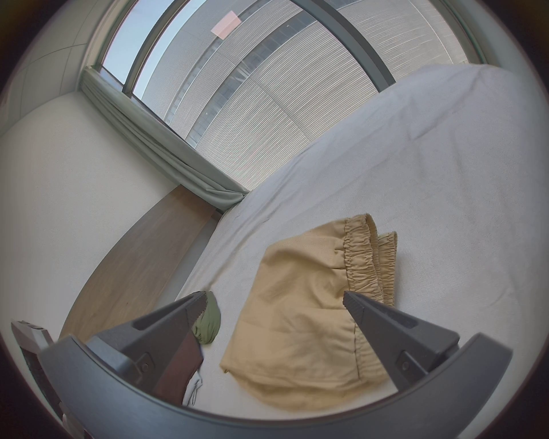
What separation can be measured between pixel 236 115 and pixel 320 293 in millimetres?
1147

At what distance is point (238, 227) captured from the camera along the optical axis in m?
0.69

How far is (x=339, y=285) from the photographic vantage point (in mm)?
134

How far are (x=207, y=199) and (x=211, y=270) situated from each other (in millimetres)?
716

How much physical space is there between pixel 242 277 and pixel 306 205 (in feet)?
0.83

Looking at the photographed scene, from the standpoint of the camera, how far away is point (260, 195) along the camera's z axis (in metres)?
0.82

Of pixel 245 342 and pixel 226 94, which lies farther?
pixel 226 94

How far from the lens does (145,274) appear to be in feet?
2.17

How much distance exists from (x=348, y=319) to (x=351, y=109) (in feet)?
3.83

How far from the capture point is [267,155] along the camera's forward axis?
1.05 meters

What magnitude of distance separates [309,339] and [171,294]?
942 millimetres

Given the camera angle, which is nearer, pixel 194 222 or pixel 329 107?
pixel 329 107

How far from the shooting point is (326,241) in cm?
17.5

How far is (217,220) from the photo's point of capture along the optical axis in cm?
125.6

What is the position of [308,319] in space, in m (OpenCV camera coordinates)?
(0.036, 0.104, 0.136)

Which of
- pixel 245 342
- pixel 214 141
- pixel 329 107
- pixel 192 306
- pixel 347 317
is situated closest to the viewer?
pixel 192 306

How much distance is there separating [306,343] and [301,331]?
14mm

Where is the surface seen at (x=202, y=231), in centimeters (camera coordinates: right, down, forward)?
(-56.0, 8.6, 109.4)

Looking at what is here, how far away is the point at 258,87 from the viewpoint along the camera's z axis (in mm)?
775

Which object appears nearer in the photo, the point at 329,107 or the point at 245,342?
the point at 245,342

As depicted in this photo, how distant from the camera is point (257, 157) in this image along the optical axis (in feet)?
3.48

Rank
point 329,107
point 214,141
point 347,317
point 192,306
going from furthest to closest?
point 214,141 > point 329,107 > point 347,317 > point 192,306

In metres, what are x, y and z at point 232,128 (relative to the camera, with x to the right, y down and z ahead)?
(-0.293, -0.663, 0.946)
